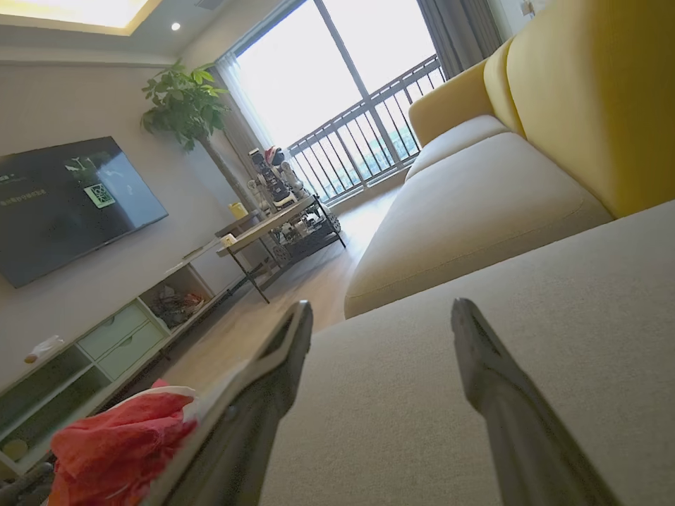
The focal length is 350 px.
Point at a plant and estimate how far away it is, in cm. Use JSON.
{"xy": [189, 110], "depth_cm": 316.5}
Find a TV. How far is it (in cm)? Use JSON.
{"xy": [45, 204], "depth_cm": 213.9}
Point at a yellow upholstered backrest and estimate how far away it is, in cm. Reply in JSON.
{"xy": [669, 89], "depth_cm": 46.2}
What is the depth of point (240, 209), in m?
3.29
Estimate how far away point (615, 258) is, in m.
0.36
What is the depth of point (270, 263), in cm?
343.8
